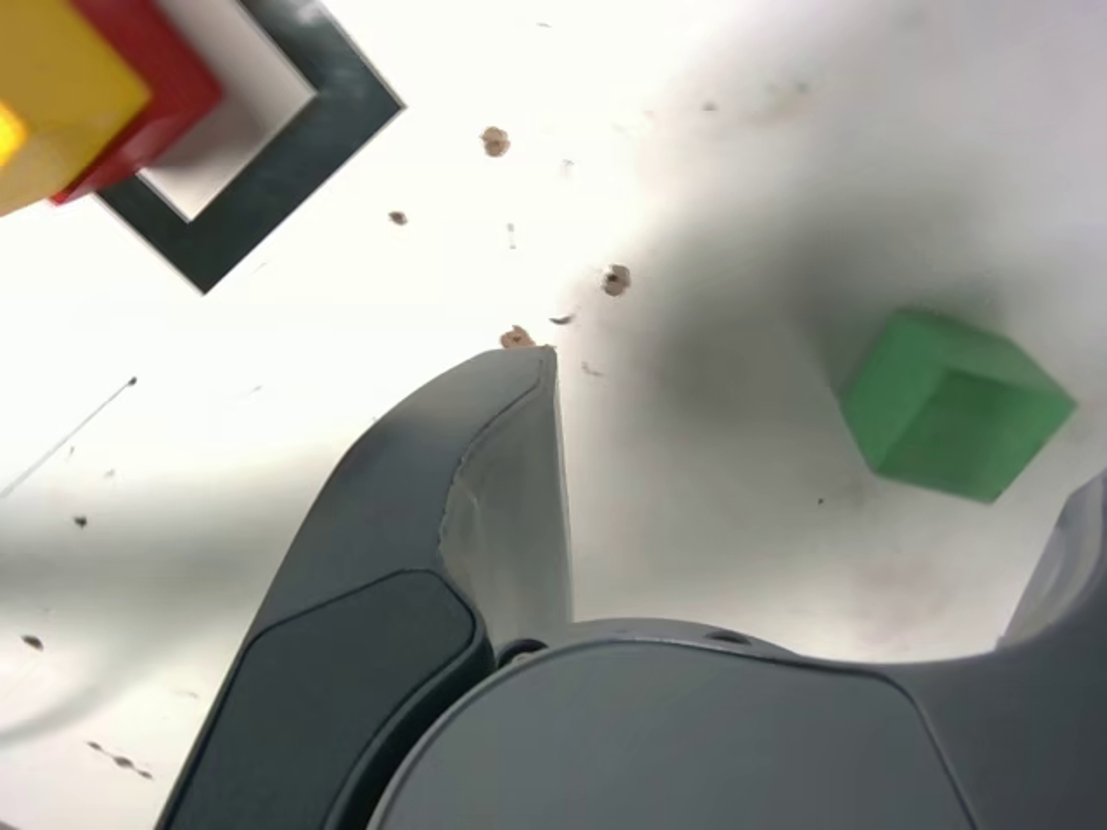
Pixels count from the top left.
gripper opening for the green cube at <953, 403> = 5.7 centimetres
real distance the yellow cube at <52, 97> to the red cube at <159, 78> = 4.0 centimetres
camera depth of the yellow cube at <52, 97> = 13.4 centimetres
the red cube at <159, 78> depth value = 16.8 centimetres
